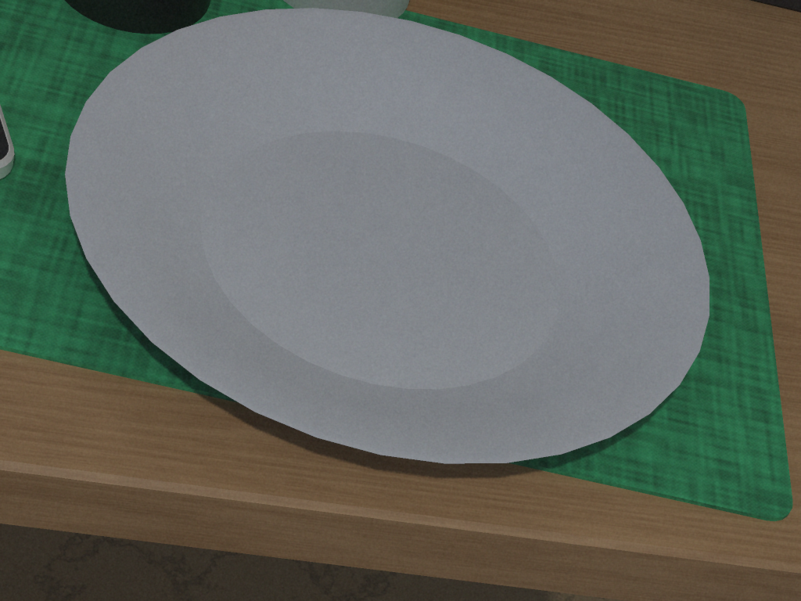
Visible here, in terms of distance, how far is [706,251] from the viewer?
2.152ft

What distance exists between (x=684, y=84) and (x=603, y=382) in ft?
0.670

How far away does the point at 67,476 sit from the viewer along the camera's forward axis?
0.514m

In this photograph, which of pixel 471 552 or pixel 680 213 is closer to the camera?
pixel 471 552

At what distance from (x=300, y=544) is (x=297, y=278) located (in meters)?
0.094

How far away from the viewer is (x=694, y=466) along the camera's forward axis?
575mm

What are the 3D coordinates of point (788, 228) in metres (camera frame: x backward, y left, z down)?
(-0.681, -0.148, -0.028)

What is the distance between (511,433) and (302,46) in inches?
7.43

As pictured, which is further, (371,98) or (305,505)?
(371,98)

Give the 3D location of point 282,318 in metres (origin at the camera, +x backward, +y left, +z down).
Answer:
(-0.571, 0.038, 0.006)

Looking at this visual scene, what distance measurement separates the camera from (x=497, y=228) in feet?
2.064

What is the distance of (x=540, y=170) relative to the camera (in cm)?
65.0

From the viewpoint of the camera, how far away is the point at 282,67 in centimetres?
64.8

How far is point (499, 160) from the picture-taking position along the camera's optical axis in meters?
0.652

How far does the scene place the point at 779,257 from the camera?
0.667 m

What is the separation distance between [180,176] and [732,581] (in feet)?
0.737

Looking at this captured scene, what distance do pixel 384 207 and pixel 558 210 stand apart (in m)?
0.064

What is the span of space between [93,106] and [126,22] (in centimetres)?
7.9

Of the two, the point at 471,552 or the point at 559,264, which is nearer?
the point at 471,552

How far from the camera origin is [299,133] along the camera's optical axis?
25.17 inches

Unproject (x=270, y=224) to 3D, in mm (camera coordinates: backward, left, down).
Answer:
(-601, 44, -25)
